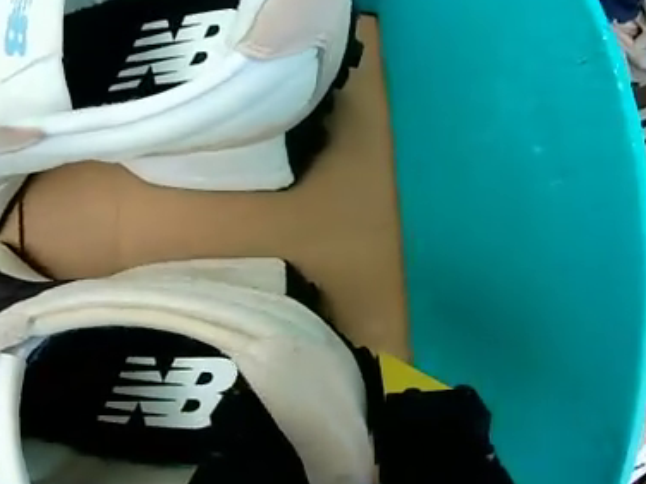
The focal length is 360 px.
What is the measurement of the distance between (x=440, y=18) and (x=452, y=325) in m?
0.13

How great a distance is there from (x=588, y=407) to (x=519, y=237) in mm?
59

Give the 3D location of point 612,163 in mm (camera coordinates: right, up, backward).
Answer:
(70, 18, -66)

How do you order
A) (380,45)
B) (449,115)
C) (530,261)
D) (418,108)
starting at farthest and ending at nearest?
(380,45) > (418,108) > (449,115) > (530,261)

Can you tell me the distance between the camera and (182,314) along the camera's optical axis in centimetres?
8.1

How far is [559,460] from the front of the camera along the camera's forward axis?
0.08m

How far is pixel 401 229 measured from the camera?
0.19 meters

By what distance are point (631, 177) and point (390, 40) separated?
0.15m

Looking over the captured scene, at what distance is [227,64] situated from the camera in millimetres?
77

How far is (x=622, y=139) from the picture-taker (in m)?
0.06

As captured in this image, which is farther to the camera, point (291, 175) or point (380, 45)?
point (380, 45)

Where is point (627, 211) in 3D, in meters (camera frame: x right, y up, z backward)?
(0.072, 0.006, -0.064)

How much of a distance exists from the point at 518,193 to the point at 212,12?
132 mm

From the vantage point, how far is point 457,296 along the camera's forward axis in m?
0.14

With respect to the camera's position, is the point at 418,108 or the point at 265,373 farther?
the point at 418,108

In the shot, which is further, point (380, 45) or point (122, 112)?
point (380, 45)

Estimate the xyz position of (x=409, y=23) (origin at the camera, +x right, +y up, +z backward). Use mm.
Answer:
(41, 108, -151)

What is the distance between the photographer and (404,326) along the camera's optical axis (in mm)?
187

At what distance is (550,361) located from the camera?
0.302 ft

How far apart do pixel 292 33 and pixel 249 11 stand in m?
0.01

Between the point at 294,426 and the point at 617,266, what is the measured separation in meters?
0.09

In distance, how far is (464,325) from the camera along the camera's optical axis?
0.456 ft

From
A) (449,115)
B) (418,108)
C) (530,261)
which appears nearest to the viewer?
(530,261)
